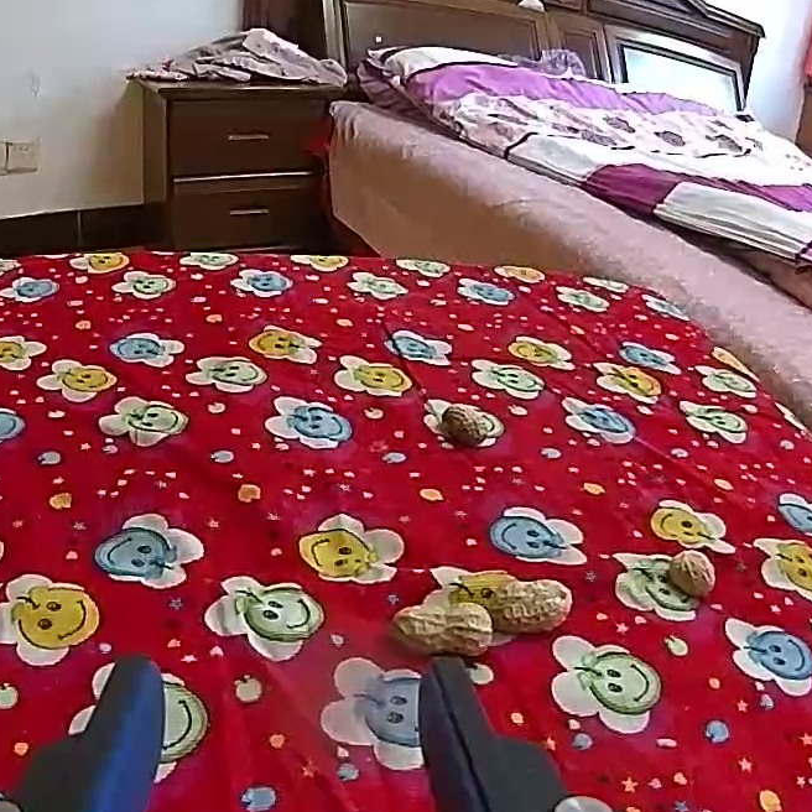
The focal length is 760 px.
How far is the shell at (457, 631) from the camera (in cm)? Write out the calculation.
Actual size ≈ 3.1 cm
Edges: (394, 631), (493, 631)
Size in pixels = 493 - 394 = 99 px
Depth = focal length * actual size / size in pixels = 760 * 3.1 / 99 = 23.8 cm
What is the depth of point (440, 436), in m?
0.335
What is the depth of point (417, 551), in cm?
26.9
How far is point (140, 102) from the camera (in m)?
1.832
